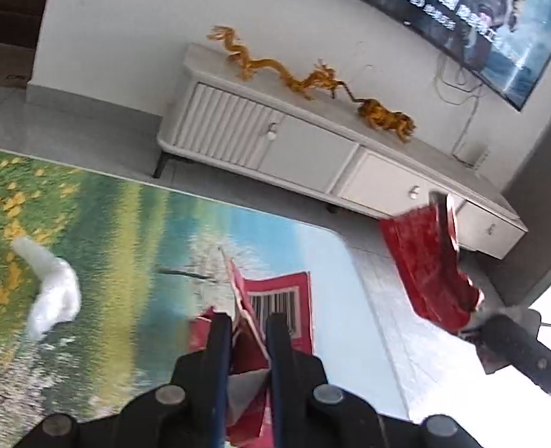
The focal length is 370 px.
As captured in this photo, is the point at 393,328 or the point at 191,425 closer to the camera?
the point at 191,425

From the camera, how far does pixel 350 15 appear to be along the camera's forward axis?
117.8 cm

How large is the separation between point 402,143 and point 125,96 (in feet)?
3.62

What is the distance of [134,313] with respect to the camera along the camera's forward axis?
29.0 centimetres

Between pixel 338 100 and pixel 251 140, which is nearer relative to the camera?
pixel 251 140

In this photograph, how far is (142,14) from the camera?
108.7 cm

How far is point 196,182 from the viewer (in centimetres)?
130.4

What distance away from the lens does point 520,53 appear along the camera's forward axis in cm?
125.1

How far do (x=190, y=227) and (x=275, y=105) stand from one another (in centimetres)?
79.9

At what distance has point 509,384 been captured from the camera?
1.24m

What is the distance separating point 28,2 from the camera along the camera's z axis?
1.36m

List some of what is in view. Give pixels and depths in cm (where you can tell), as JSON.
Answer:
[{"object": "barcode wrapper", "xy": [276, 309]}, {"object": "white plastic wad", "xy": [50, 293], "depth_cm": 23.1}]

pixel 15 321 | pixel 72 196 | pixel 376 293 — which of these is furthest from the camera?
pixel 376 293

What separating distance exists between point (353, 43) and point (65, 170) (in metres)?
1.20

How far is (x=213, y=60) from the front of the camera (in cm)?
111.7

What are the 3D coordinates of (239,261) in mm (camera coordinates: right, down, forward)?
(-38, 41, 393)

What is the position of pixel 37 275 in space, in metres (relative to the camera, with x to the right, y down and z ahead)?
(-0.198, 0.044, 0.262)

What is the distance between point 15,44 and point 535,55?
2635 millimetres
